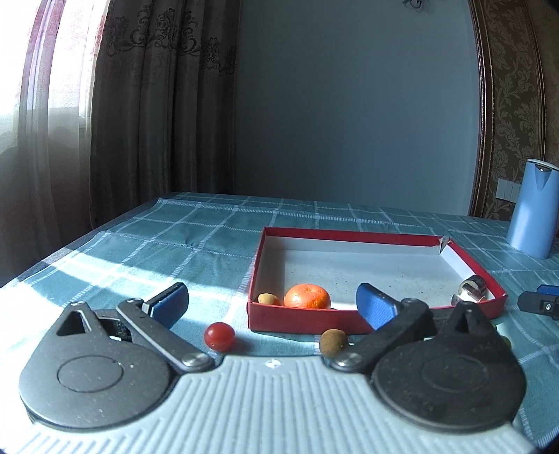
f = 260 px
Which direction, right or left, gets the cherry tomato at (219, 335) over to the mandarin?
Right.

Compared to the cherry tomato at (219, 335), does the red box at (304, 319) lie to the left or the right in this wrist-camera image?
Right.

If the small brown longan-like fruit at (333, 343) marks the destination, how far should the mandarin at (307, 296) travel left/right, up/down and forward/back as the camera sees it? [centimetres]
Right 1.8 cm, down 3.0 cm, back 4.0 cm.

